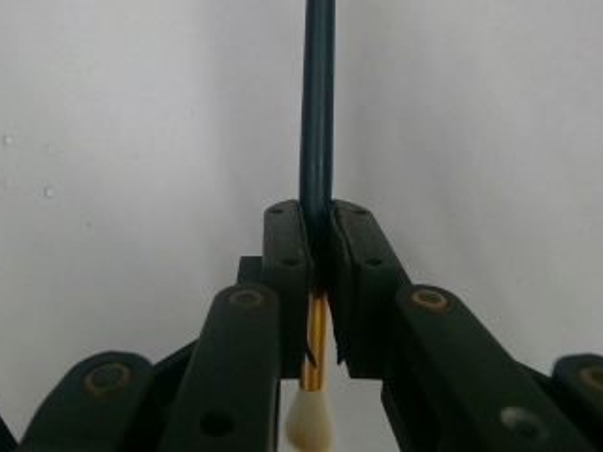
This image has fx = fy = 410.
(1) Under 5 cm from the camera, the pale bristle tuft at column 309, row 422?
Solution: No
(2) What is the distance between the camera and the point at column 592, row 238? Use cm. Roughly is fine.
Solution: 15 cm
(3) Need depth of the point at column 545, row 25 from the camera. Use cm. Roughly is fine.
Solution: 15 cm
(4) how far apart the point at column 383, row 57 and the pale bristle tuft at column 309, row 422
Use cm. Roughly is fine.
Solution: 12 cm
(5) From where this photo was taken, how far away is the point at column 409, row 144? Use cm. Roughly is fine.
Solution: 14 cm
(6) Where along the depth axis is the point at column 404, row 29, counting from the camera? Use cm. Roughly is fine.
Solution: 14 cm
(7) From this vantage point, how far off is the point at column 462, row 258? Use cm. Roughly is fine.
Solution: 15 cm
